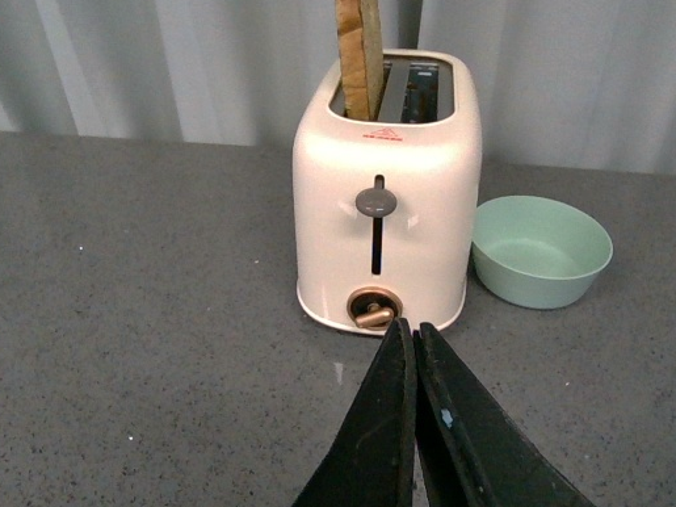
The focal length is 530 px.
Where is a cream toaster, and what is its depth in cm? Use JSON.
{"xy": [385, 188], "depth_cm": 30.1}
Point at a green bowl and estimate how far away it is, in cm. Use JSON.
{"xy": [540, 251], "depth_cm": 50.0}
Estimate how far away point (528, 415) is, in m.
0.349
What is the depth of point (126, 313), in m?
0.427
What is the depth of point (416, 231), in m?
0.333
